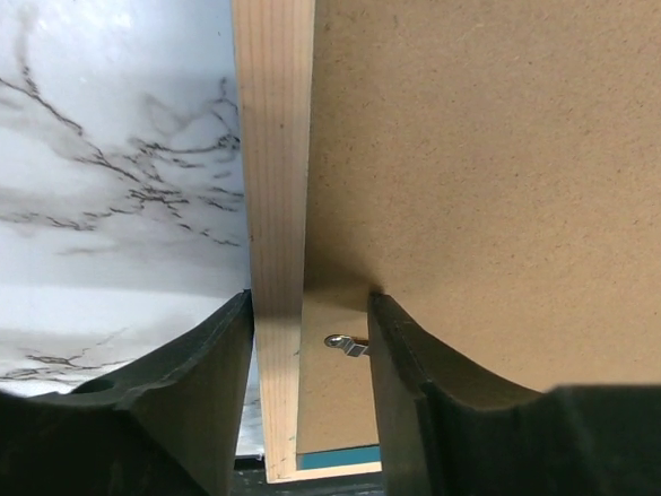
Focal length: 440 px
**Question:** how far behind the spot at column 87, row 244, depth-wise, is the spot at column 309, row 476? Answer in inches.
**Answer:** Along the optical axis, the spot at column 309, row 476 is offset behind the spot at column 87, row 244 by 4.0 inches.

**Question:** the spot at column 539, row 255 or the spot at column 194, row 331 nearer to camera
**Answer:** Between the spot at column 194, row 331 and the spot at column 539, row 255, the nearer to the camera turns out to be the spot at column 194, row 331.

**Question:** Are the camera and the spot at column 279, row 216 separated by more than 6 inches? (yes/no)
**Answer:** no

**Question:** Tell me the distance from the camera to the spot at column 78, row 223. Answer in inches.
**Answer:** Measured from the camera, the spot at column 78, row 223 is 4.9 inches away.

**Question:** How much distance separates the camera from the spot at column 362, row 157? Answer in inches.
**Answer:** The camera sees the spot at column 362, row 157 at a depth of 4.5 inches.

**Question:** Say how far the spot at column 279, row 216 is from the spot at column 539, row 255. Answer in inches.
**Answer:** The real-world distance between the spot at column 279, row 216 and the spot at column 539, row 255 is approximately 3.5 inches.

